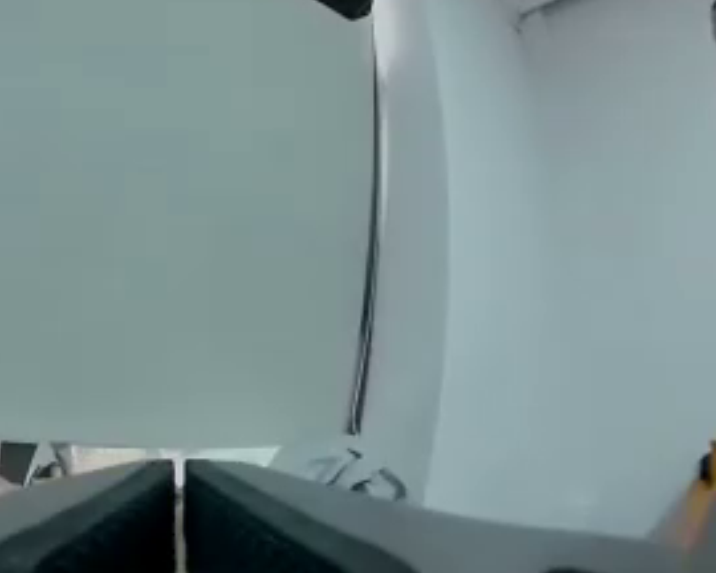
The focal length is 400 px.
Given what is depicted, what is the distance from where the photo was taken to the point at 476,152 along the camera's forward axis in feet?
4.55

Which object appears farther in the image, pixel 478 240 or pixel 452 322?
pixel 478 240

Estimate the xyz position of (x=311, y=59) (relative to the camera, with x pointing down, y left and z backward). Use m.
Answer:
(-0.701, 0.098, -1.164)

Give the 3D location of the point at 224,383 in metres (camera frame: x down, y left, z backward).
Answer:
(0.232, 0.296, -0.892)

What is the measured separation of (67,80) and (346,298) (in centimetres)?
93.5

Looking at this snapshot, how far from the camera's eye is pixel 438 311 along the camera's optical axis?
1.18m

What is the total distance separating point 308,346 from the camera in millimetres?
1099

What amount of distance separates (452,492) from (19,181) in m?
1.30

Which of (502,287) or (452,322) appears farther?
(502,287)

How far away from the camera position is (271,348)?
3.281 feet

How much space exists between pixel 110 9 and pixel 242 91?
15.66 inches

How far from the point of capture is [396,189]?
4.372ft

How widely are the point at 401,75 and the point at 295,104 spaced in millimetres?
482

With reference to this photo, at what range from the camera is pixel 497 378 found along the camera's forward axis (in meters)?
1.37

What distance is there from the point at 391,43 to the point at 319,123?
21.27 inches

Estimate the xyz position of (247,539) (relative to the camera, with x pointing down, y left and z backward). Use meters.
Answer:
(0.057, 0.020, -0.081)

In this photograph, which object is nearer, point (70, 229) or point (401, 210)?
point (70, 229)

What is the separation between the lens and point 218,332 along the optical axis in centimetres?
88.0

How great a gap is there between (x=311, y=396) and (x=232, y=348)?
301 mm

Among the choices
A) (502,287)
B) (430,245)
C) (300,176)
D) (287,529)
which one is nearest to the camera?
(287,529)

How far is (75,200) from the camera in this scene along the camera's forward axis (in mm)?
624

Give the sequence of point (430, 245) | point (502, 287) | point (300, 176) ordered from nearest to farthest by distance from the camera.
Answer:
point (300, 176), point (430, 245), point (502, 287)

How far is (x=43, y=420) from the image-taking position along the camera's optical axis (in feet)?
1.88
